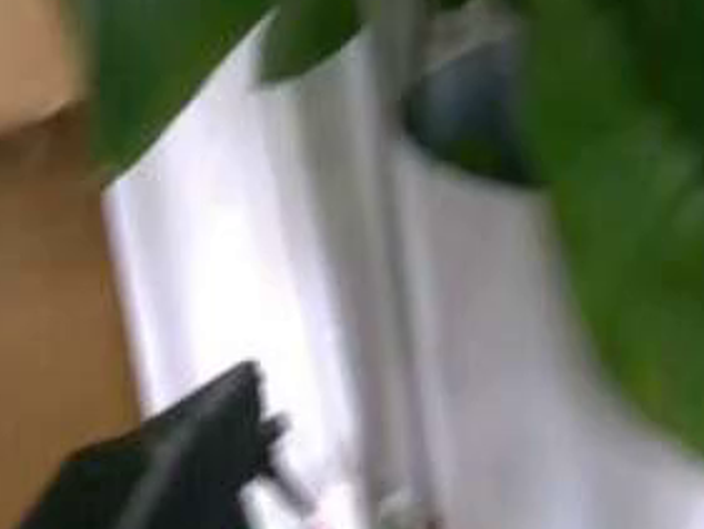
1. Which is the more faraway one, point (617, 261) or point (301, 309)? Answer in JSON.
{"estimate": "point (301, 309)"}
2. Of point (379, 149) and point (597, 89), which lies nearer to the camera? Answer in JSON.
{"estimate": "point (597, 89)"}
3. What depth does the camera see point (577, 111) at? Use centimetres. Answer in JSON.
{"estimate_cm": 28.6}
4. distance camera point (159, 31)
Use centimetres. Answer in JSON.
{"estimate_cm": 24.7}
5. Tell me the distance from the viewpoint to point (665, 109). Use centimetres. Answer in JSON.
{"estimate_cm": 27.4}
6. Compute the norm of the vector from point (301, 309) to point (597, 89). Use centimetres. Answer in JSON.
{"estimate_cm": 46.1}
